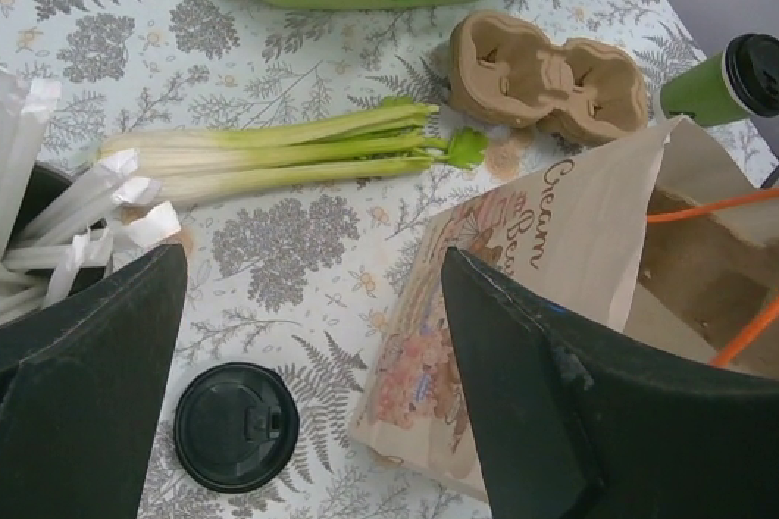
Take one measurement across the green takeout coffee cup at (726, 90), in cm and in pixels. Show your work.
Physical size ≈ 7.3 cm
Endpoints: (720, 53), (731, 121)
Apparent size = √((731 - 720)² + (121 - 53)²) = 69 px
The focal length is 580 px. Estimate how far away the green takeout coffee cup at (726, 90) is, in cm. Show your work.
Depth = focal length × physical size / apparent size = 580 × 7.3 / 69 = 61.4 cm
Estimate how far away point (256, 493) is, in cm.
43.2
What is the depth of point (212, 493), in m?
0.422
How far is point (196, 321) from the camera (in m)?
0.447
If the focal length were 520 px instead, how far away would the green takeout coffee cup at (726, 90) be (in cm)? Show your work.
Depth = focal length × physical size / apparent size = 520 × 7.3 / 69 = 55.0 cm
